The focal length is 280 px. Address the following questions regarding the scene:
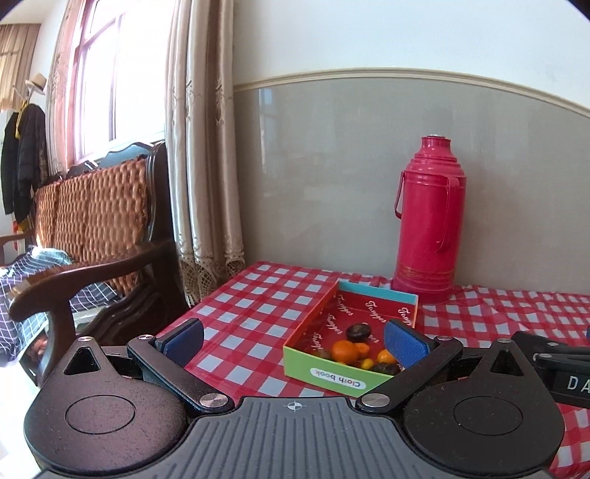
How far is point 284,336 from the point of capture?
482mm

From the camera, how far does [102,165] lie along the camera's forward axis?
0.96 m

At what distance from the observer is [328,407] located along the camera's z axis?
2.33 inches

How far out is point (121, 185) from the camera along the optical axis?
0.85 m

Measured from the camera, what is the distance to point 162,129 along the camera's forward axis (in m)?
0.99

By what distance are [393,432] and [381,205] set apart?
701mm

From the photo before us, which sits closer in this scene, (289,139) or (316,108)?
(316,108)

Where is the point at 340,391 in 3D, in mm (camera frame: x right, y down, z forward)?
(64, 189, 345)

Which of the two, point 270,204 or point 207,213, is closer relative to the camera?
point 207,213

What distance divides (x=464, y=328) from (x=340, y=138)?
0.56m

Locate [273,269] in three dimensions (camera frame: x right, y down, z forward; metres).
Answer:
(-0.060, 0.042, 0.773)

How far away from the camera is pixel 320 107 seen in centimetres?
67.5

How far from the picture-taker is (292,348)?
36.1 cm

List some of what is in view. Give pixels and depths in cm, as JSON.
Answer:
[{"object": "wooden chair", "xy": [92, 235], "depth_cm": 94.3}, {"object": "shallow cardboard box", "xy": [322, 372], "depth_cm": 34.8}, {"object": "tall red thermos", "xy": [427, 220], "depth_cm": 51.9}]

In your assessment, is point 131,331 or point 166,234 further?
point 166,234

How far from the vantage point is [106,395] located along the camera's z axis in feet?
0.17

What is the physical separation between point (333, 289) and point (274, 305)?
0.14m

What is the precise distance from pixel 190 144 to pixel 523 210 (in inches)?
36.68
